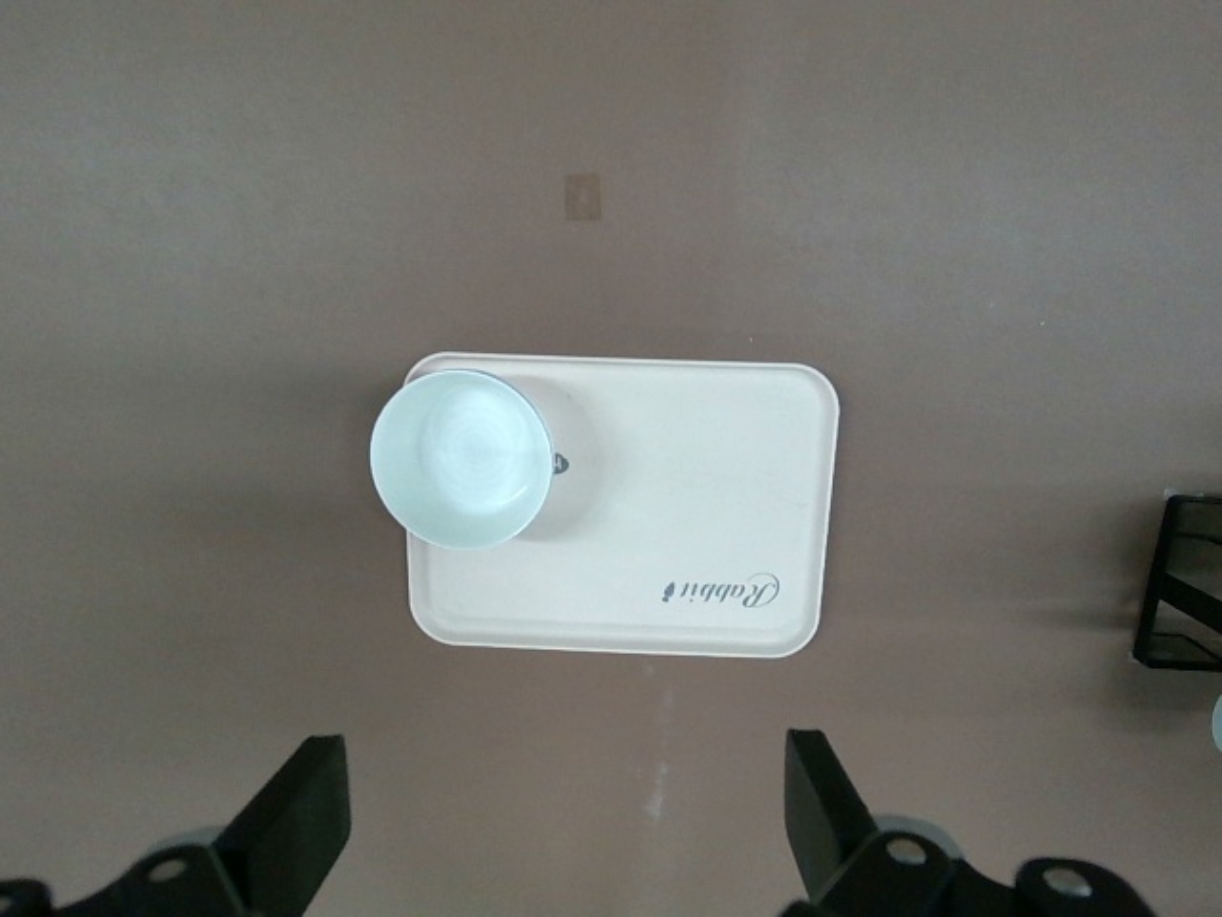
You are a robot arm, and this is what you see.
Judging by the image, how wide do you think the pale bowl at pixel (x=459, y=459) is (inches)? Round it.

around 5 in

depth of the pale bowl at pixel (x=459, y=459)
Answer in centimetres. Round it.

around 52 cm

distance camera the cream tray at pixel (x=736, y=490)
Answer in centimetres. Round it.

around 54 cm

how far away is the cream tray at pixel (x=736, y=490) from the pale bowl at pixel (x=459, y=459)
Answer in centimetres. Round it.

around 20 cm

